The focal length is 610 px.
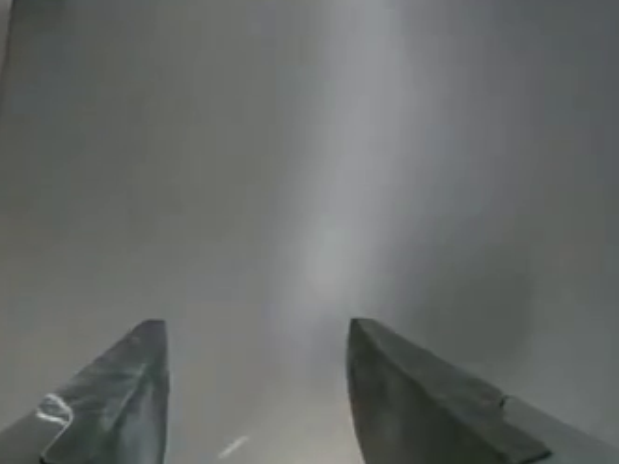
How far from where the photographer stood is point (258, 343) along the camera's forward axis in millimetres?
254

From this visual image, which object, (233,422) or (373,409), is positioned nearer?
(373,409)

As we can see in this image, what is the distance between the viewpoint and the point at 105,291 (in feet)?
0.870

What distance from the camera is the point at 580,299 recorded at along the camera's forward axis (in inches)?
9.47

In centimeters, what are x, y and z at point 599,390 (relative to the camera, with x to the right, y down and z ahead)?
(10.3, 5.8, 23.6)

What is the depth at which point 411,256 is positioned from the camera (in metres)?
0.250

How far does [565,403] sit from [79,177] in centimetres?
22.1

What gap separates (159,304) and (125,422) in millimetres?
198

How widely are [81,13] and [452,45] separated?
169mm

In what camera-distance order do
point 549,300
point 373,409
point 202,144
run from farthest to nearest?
point 202,144 > point 549,300 > point 373,409

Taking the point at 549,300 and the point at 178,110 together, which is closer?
the point at 549,300

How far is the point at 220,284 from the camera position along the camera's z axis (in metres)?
0.258

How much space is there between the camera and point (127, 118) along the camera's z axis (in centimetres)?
27.2

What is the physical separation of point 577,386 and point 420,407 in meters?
0.182

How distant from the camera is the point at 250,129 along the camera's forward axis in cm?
26.4

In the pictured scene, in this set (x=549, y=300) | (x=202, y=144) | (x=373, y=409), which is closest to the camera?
(x=373, y=409)

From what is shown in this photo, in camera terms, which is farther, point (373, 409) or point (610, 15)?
point (610, 15)

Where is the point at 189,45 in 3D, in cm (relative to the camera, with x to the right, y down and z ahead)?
(-5.5, -8.4, 27.1)

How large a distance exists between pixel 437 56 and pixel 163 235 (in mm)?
136

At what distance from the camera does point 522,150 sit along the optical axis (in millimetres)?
249

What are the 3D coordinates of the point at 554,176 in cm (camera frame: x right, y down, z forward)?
(9.0, -2.1, 24.6)

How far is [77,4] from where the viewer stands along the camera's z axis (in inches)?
11.06

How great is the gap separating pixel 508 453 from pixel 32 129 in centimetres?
27.2
